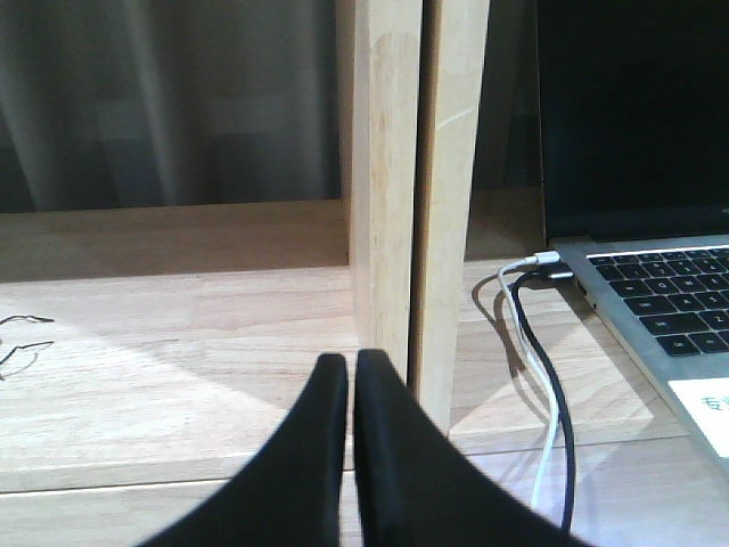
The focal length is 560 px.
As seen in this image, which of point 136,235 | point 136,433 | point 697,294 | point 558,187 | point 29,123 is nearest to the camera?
point 136,433

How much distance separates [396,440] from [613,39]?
0.434 meters

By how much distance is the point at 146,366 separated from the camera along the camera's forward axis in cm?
33.5

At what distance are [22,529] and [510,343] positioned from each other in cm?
29.1

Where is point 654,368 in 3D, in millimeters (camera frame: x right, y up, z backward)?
(169, -65, -314)

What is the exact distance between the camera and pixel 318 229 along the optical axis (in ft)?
1.578

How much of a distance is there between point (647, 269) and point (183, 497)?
13.24 inches

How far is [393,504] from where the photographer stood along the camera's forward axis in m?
0.065

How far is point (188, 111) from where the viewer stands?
57.8cm

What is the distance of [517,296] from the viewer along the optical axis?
374 mm

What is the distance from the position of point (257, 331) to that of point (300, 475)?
11.59 inches

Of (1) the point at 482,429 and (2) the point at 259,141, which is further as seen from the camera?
(2) the point at 259,141

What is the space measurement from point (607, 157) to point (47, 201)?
1.804 feet

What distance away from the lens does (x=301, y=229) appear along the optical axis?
1.583 feet

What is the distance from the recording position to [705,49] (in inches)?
16.92

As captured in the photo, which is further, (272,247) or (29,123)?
(29,123)

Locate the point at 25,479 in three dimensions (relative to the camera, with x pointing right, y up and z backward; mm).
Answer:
(-159, -112, -278)

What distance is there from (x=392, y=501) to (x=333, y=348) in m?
0.282

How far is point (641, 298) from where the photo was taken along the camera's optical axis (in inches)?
14.63

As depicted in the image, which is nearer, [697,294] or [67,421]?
[67,421]

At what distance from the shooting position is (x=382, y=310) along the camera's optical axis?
24.4 cm

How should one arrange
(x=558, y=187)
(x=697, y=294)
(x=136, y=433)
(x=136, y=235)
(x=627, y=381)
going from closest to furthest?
(x=136, y=433) < (x=627, y=381) < (x=697, y=294) < (x=558, y=187) < (x=136, y=235)

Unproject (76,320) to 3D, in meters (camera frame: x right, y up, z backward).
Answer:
(-0.183, -0.047, -0.377)
